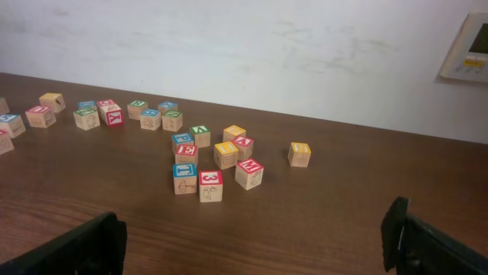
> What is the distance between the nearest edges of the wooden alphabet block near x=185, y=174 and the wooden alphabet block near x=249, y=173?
6.1 cm
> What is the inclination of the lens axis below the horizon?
30 degrees
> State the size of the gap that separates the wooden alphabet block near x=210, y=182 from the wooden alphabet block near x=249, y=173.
3.2 cm
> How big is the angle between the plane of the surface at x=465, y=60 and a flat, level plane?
88 degrees
